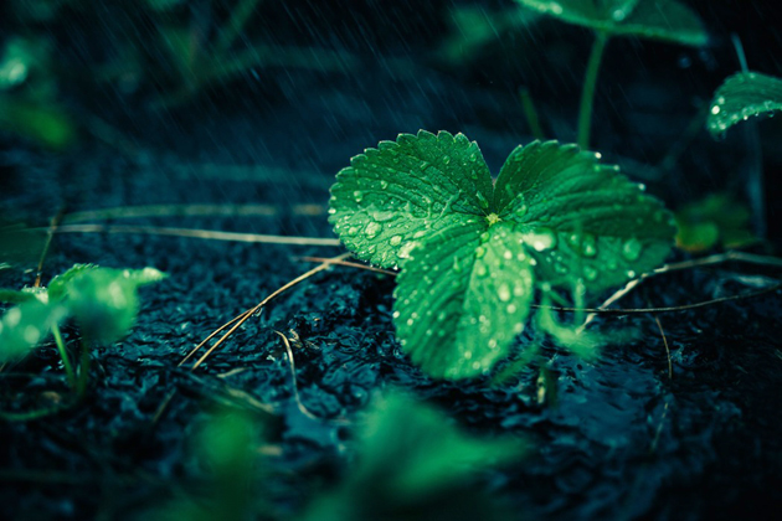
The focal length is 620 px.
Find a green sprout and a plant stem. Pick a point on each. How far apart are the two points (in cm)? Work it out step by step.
Green sprout: pixel (490, 237), depth ≈ 14.5 cm
Plant stem: pixel (590, 88), depth ≈ 21.1 cm
Gap in the image plane ≈ 6.9 cm
Depth gap = 21.1 - 14.5 = 6.6 cm
Straight-line distance = sqrt(gap in the image plane^2 + depth gap^2) = sqrt(6.9^2 + 6.6^2) = 9.5 cm
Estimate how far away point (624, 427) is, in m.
0.132
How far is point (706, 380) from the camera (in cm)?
14.4
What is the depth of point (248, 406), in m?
0.134
